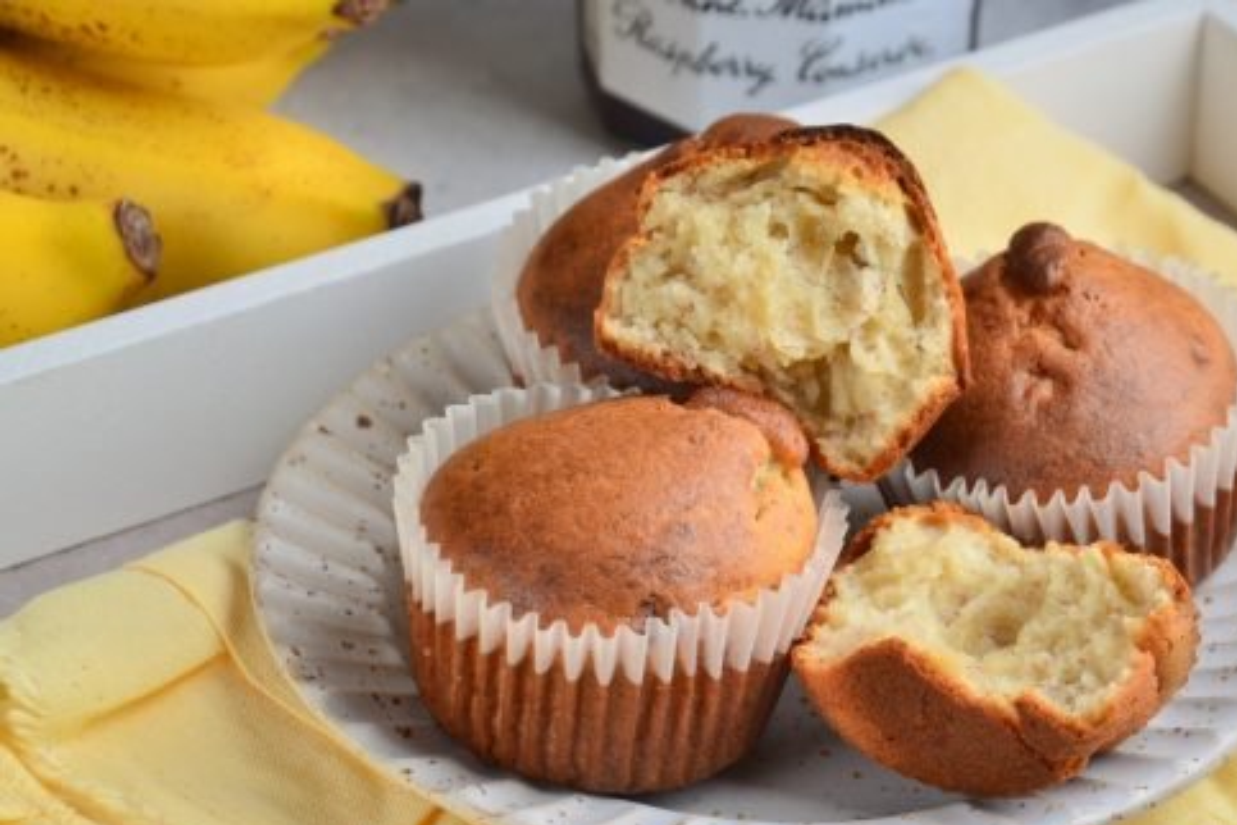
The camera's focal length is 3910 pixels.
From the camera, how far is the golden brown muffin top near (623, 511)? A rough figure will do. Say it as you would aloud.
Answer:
sixty-one centimetres
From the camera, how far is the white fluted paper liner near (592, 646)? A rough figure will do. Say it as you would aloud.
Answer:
sixty-one centimetres
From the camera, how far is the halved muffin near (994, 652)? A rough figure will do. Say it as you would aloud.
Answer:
sixty-two centimetres
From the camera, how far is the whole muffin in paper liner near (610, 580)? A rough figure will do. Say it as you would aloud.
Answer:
sixty-one centimetres
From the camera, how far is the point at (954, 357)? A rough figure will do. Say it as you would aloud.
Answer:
sixty-four centimetres
